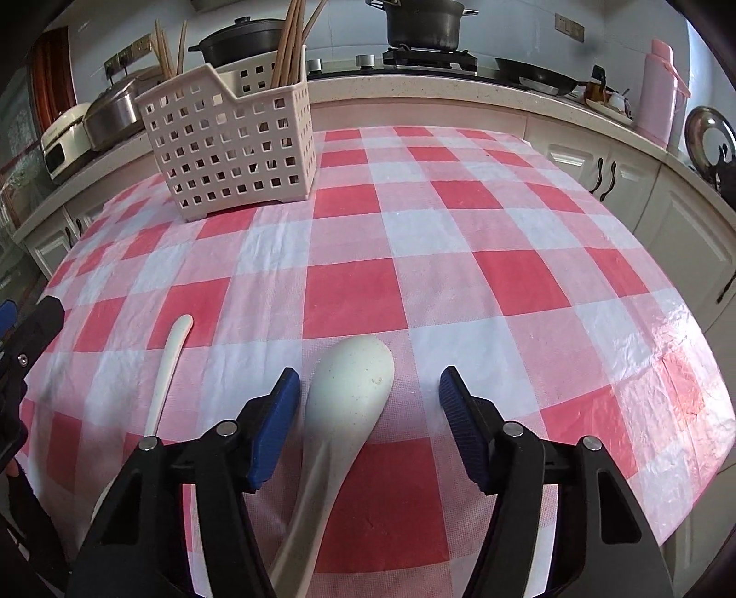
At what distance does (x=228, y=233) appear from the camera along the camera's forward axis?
220 mm

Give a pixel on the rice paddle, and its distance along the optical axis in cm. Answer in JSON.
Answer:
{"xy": [350, 391], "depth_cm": 11.2}

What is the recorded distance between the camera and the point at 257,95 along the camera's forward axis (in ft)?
0.529

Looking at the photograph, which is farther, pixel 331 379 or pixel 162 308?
pixel 162 308

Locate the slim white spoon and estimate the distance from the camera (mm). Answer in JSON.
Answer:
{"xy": [170, 364], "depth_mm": 134}

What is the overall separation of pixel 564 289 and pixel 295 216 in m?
0.217

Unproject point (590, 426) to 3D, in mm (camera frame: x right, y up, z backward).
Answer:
(113, -63, -103)

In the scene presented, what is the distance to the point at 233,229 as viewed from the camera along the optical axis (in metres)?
0.223

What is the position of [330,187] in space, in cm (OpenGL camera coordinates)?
(-3.9, 11.5, -26.2)

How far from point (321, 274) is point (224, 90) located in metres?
0.170

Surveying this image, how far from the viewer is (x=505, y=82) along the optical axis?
424 millimetres

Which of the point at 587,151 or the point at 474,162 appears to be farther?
the point at 587,151

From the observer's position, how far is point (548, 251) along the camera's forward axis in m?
0.188

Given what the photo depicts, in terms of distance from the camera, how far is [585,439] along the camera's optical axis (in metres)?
0.061

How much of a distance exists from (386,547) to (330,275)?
0.500 ft

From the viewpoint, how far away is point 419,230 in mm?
207

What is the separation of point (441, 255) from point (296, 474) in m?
0.157

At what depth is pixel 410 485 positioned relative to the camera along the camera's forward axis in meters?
0.098

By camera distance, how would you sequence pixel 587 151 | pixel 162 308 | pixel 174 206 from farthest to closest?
1. pixel 587 151
2. pixel 174 206
3. pixel 162 308
